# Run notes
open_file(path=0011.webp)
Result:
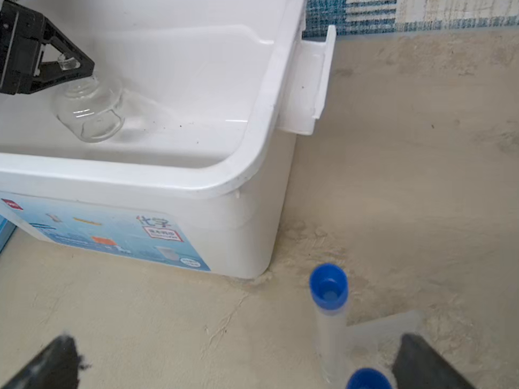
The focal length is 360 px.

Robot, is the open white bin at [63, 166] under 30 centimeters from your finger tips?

Yes

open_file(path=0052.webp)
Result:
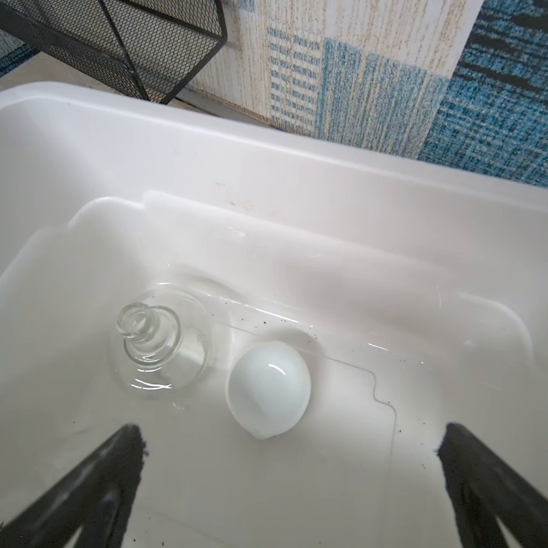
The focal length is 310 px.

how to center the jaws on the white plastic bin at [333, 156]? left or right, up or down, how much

Adjust 2.0 centimeters right and 6.7 centimeters up.

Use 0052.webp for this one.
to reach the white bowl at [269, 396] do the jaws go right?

No

